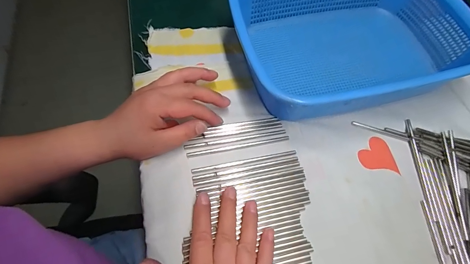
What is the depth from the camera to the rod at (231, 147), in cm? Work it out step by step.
Edge pixels: (186, 155), (288, 138)
Actual size across the line of sight ≈ 12.1 cm
Size in the image = √((288 − 186)² + (155 − 138)²) = 103 px
Focal length ≈ 280 px
Depth = focal length × actual size / size in the image = 280 × 12.1 / 103 = 32.9 cm
